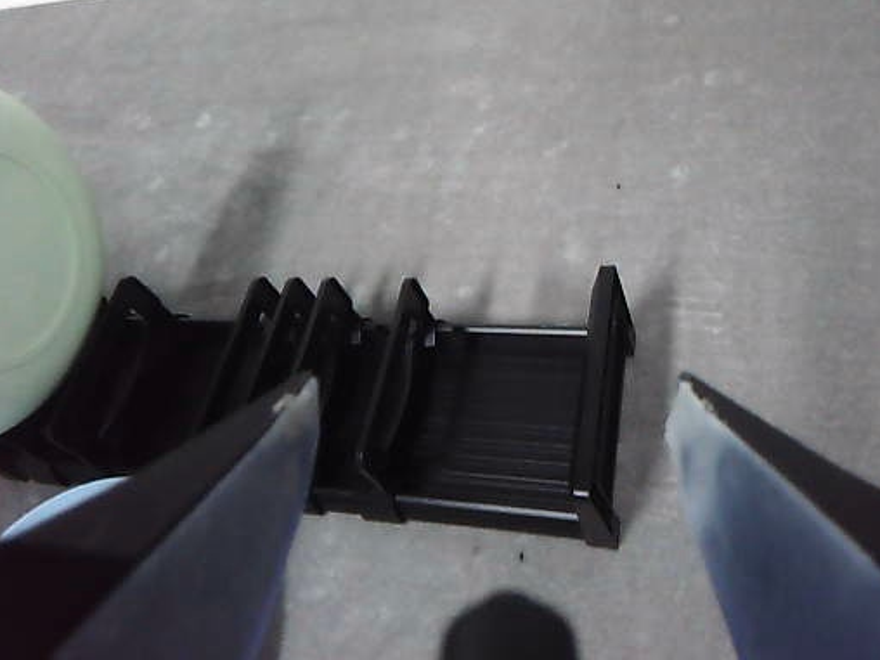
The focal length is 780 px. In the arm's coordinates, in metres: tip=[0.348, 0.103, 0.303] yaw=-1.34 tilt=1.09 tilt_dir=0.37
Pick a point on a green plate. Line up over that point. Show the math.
Green plate: at (0, 279)
Where the gripper would land: below the image
Gap right in the image ≈ -0.276 m
Gap up in the image ≈ 0.162 m
Image right, in the arm's axes = (cos(yaw), sin(yaw)) = (cos(-1.34), sin(-1.34)) = (0.229, -0.973)
Image up, in the arm's axes = (-sin(yaw), cos(yaw)) = (0.973, 0.229)
Move = gap right · image right + gap up · image up = -0.276 · (0.229, -0.973) + 0.162 · (0.973, 0.229) = (0.094, 0.306) m
Goal = tip + move = (0.348, 0.103) + (0.094, 0.306) = (0.442, 0.409) m
Distance to move = √(0.094² + 0.306²) = 0.320 m
Lined up already (within 0.02 m)? 0.320 ≥ 0.02, so no
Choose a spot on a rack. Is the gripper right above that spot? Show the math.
Rack: at (449, 416)
Where the gripper would land: below the image
Gap right in the image ≈ -0.093 m
Gap up in the image ≈ 0.143 m
Image right, in the arm's axes = (cos(yaw), sin(yaw)) = (cos(-1.34), sin(-1.34)) = (0.229, -0.973)
Image up, in the arm's axes = (-sin(yaw), cos(yaw)) = (0.973, 0.229)
Move = gap right · image right + gap up · image up = -0.093 · (0.229, -0.973) + 0.143 · (0.973, 0.229) = (0.118, 0.123) m
Goal = tip + move = (0.348, 0.103) + (0.118, 0.123) = (0.466, 0.226) m
Distance to move = √(0.118² + 0.123²) = 0.170 m
Lined up (within 0.02 m)? 0.170 ≥ 0.02, so no
